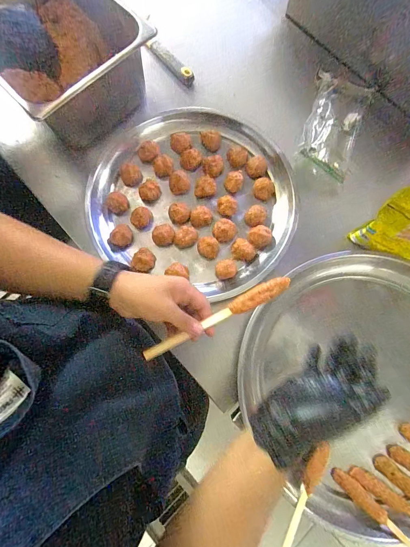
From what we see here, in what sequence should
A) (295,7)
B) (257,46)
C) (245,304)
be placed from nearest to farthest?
(245,304) → (295,7) → (257,46)

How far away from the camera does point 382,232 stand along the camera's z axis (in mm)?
504

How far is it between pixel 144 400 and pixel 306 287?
13.51 inches

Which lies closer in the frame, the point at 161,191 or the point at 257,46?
the point at 161,191

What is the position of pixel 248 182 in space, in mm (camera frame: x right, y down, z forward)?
(86, -181, 576)

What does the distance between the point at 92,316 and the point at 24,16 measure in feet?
1.557

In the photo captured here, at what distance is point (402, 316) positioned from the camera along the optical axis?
0.542 m

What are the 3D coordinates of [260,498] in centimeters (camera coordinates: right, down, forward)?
(5.5, 22.4, 28.8)

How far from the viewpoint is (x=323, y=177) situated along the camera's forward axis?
55.3cm

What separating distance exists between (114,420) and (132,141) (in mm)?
518

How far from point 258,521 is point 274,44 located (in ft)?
3.156

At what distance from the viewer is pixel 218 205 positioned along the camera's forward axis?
561mm

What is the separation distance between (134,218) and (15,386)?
39.7 cm

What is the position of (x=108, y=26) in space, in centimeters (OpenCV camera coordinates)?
(-20.1, -51.6, 60.3)

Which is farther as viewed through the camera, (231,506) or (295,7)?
(295,7)

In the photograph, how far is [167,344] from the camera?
1.227ft

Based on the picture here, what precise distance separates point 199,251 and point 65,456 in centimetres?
36.3

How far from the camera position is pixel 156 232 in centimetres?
54.0

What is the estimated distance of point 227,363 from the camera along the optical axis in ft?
1.711

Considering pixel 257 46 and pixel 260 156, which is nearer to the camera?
pixel 260 156

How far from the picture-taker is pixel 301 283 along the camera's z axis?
517mm

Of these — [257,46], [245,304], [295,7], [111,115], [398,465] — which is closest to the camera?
[245,304]

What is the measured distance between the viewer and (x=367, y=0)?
1.936ft
